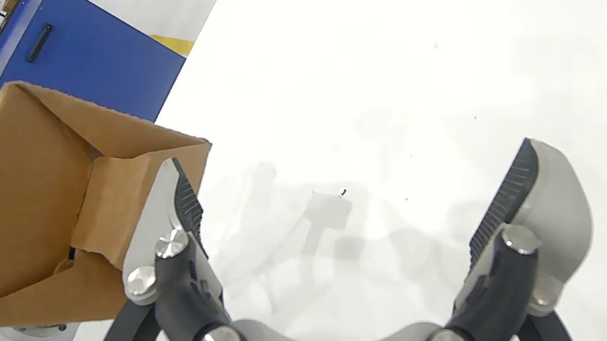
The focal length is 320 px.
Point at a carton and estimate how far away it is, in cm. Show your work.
Location: (33, 203)
Edge pixels: (31, 326), (102, 107)
Size in pixels = sqrt((102 - 31)**2 + (326 - 107)**2) = 230 px
True size ~ 8.6 cm
Distance from the camera = focal length * true size / size in pixels = 320 * 8.6 / 230 = 12.0 cm
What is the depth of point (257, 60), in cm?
53.6
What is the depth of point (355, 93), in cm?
41.3
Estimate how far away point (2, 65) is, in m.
0.96
